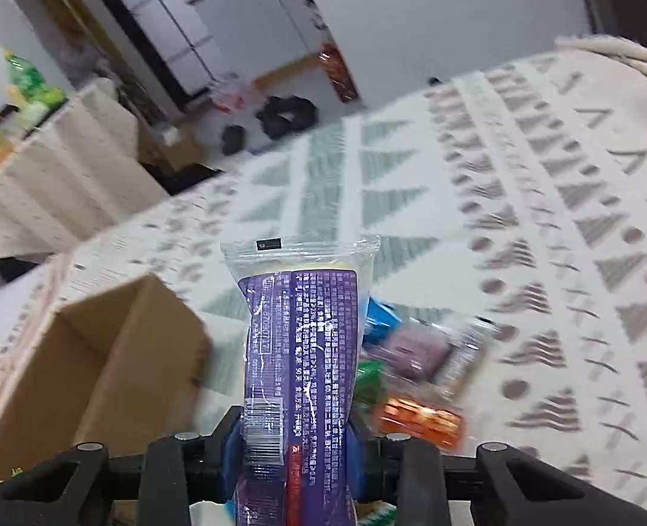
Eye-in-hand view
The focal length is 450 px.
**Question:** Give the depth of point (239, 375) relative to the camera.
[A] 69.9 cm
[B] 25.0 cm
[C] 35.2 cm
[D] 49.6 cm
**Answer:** C

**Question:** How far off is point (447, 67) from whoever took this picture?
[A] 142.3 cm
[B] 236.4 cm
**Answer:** A

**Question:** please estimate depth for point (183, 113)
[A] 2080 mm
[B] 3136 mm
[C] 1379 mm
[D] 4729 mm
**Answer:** B

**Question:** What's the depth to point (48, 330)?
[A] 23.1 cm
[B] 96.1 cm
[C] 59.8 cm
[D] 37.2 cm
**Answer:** D

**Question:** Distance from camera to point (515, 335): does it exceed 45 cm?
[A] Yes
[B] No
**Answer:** B

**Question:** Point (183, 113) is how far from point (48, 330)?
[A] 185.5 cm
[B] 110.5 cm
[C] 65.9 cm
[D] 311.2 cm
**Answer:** D

